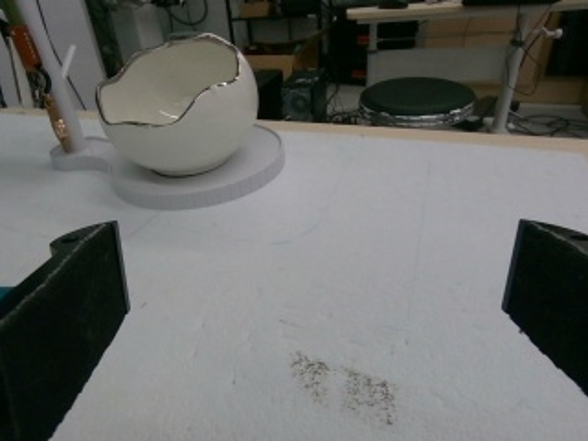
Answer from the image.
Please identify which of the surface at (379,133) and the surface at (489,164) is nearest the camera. The surface at (489,164)
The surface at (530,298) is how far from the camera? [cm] 9.5 cm
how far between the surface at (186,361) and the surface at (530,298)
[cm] 16.1 cm
